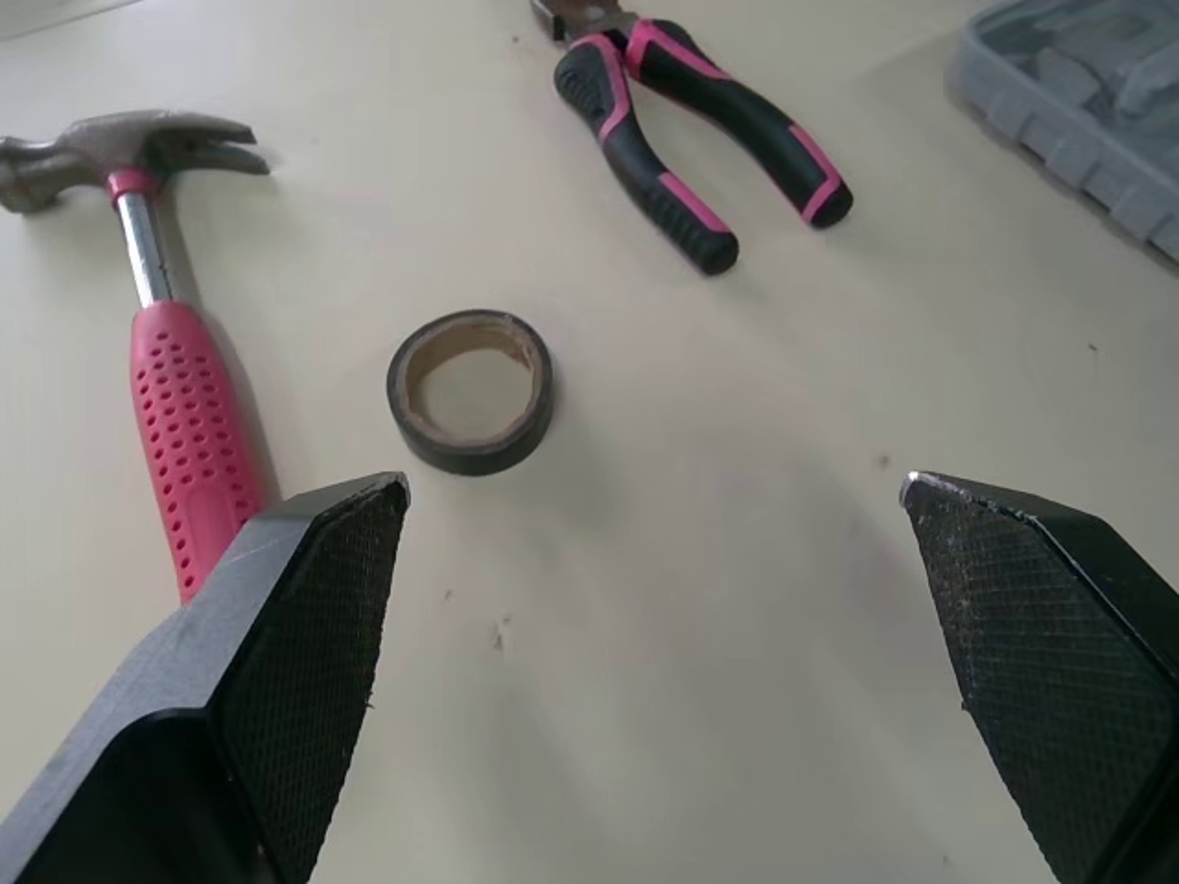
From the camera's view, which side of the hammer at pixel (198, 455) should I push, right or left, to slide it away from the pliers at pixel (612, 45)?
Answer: right
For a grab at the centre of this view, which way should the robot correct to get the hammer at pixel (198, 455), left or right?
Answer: left
